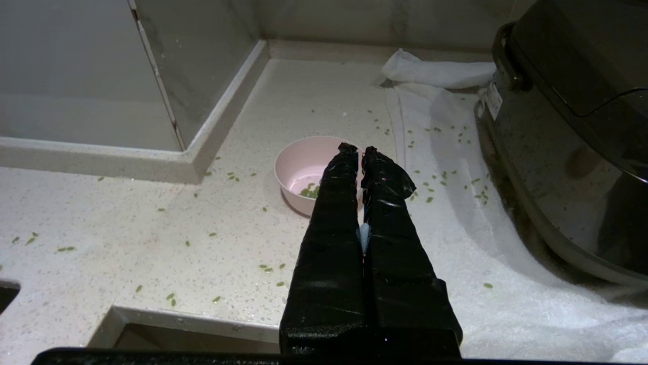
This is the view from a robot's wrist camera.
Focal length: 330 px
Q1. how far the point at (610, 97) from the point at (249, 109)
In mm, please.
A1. 484 mm or so.

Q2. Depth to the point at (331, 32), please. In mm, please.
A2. About 701 mm from the camera.

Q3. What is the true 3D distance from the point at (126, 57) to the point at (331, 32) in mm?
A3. The distance is about 460 mm.

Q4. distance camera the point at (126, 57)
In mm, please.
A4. Close to 344 mm.

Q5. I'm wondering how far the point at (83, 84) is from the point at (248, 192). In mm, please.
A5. Straight line: 220 mm.

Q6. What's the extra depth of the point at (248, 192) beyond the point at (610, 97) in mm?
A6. Close to 177 mm.

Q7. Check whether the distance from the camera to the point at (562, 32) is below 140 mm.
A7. Nope.

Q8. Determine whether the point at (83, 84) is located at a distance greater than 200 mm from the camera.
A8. Yep.

